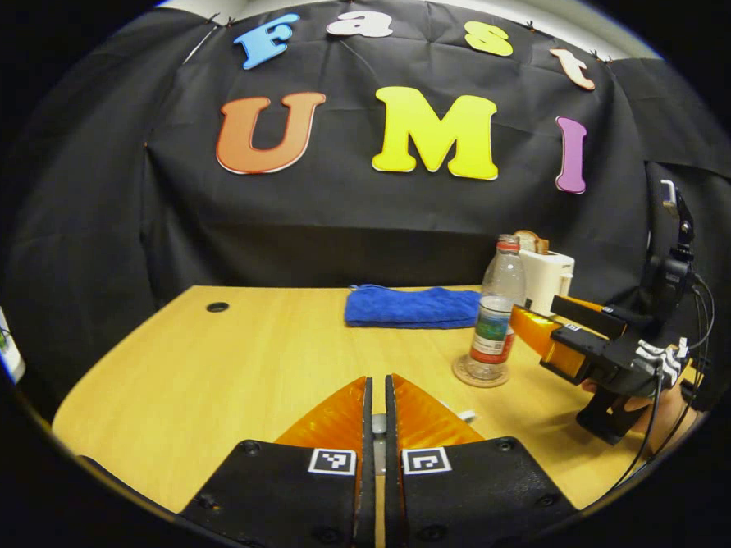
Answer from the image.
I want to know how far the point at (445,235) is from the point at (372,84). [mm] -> Straight-line distance, the point at (445,235) to the point at (372,84): 532 mm.
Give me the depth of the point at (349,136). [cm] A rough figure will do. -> In this image, the depth of the point at (349,136) is roughly 60 cm.
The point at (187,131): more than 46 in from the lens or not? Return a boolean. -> False
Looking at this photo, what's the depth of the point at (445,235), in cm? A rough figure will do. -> In camera coordinates, the point at (445,235) has a depth of 65 cm.
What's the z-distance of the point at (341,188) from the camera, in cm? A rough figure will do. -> The range from the camera to the point at (341,188) is 62 cm.
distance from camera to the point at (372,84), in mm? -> The range from the camera to the point at (372,84) is 552 mm.
